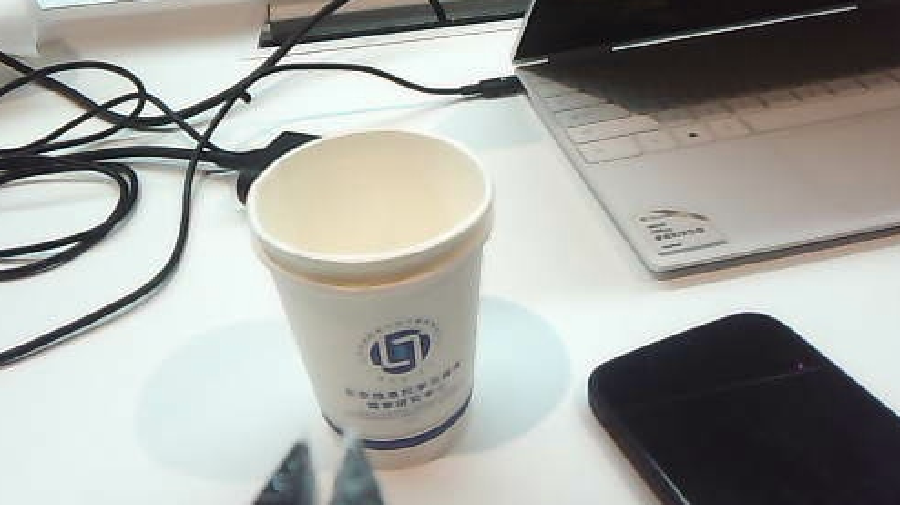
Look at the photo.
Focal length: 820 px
Operator: Camera-to-white paper cup range?
Robot: about 22.2cm
Operator: distance the white paper cup at (372, 285) and the phone at (786, 442)
Robot: about 14.1cm
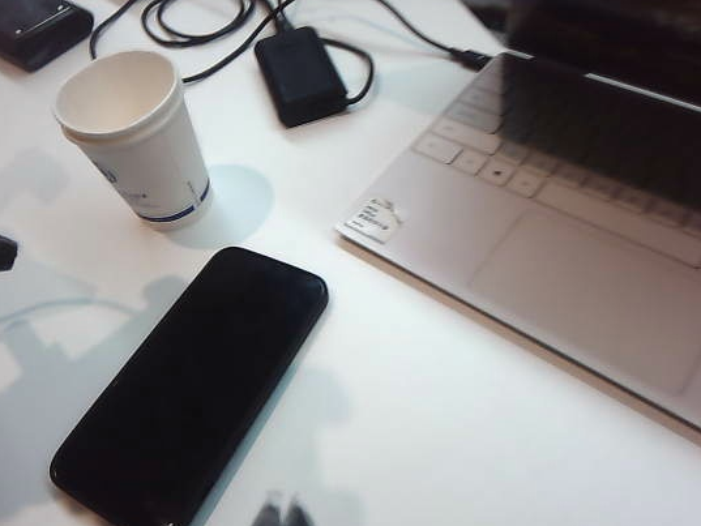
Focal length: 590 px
Operator: Camera-to-phone range?
Robot: about 31.1cm
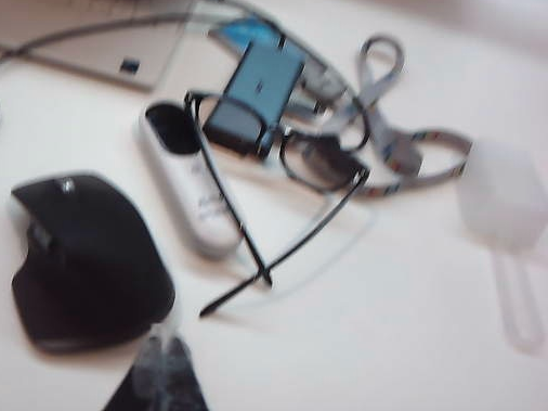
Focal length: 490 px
Operator: Camera-to-lanyard range?
Robot: about 40.4cm
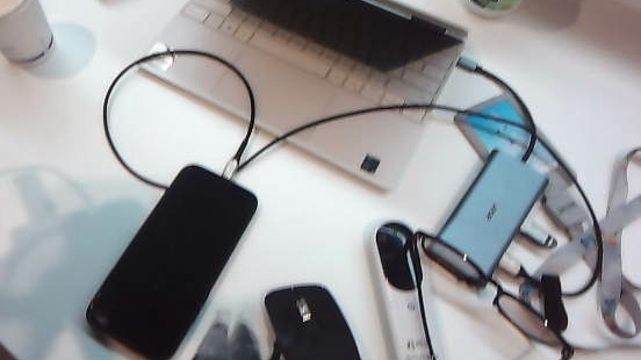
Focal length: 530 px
Operator: Camera-to-black mouse range?
Robot: about 39.0cm
